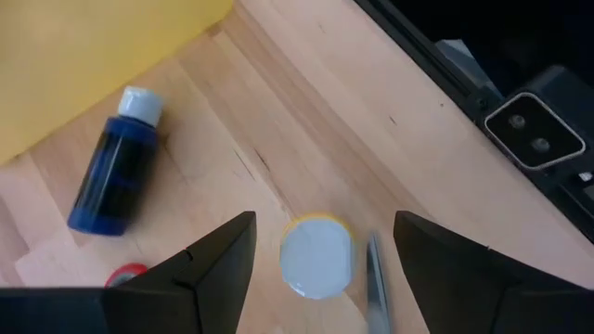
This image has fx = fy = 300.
Q: Is it the case that pixel [505, 179] is closer to the camera than the cap @ [316, 260]? Reply YES or NO.
A: NO
Q: please estimate depth for pixel [294, 249]
Give it in cm.
A: 10.3 cm
Q: What's the distance to pixel [337, 69] from the camera position, in cm?
A: 22.5 cm
Q: Check whether pixel [156, 86] lies at a greater depth than pixel [496, 136]. Reply YES or NO.
A: YES
Q: Report the depth value at pixel [150, 241]. Give it in cm.
A: 20.7 cm
Q: Find out if pixel [421, 185] is farther than 9.6 cm from the camera
Reply YES or NO.
A: YES
